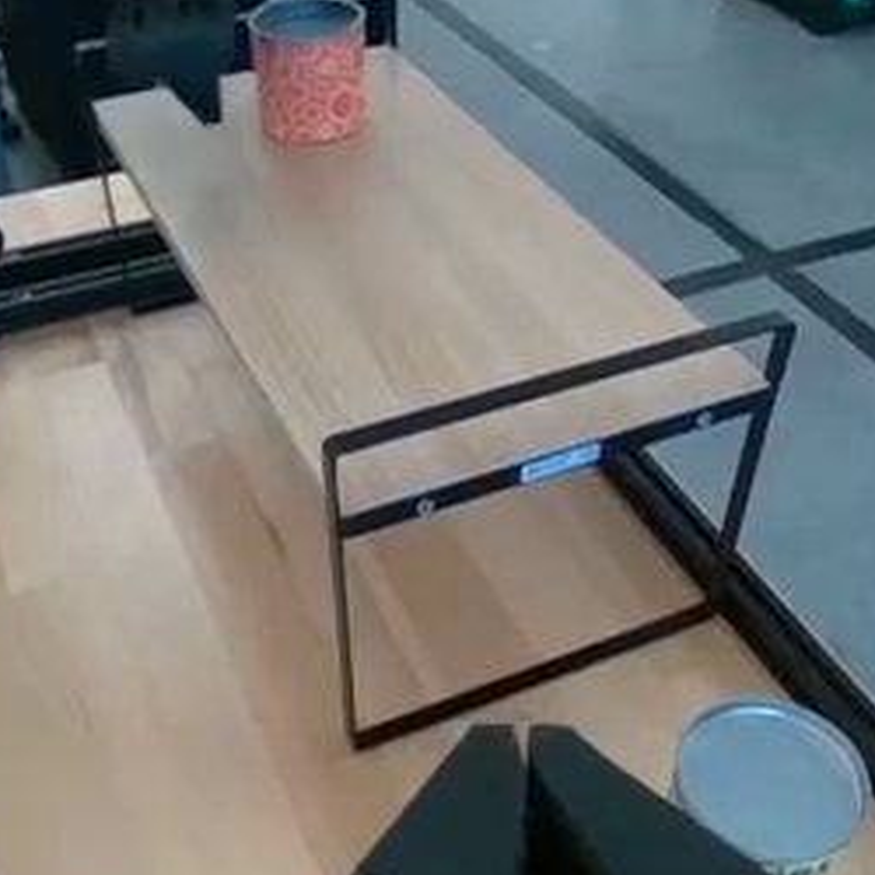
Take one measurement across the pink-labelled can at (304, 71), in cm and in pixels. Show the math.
Actual span: about 5.9 cm
Edge pixels: (255, 74), (360, 69)
Apparent span = sqrt((360 - 255)^2 + (74 - 69)^2) = 105 px
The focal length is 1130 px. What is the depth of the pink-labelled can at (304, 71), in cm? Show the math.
Depth = focal length * actual span / apparent span = 1130 * 5.9 / 105 = 63.5 cm
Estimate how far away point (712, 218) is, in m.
2.581
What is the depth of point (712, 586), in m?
0.581
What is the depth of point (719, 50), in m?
3.258
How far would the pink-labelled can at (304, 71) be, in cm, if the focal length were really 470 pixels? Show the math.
Depth = focal length * actual span / apparent span = 470 * 5.9 / 105 = 26.4 cm
